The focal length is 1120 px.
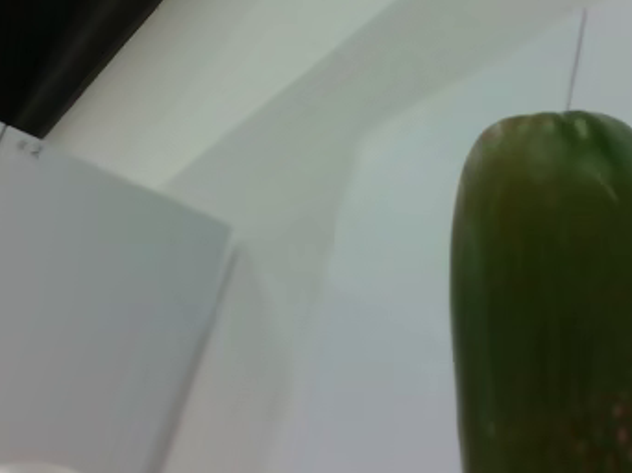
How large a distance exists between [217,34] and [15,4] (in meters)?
2.31

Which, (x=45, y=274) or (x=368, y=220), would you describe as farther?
(x=45, y=274)

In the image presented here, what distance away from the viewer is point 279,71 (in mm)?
1942

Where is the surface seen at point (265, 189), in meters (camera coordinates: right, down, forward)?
(-0.080, -0.074, 1.747)

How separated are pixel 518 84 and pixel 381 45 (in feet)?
1.56

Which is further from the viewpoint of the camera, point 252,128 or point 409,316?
point 252,128

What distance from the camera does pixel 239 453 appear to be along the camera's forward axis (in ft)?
4.51

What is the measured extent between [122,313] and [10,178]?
0.27 metres

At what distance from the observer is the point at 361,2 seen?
5.580 feet

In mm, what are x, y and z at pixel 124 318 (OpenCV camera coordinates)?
(-289, 124, 1716)

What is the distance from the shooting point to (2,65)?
16.024 feet

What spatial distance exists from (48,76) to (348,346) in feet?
11.34

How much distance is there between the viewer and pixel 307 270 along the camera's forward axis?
1.42m

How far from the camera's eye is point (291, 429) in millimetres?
1258

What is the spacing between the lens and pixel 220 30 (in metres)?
2.55

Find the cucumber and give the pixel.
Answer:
(605, 377)

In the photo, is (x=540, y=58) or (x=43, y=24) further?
(x=43, y=24)

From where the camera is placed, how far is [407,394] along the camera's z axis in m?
1.04
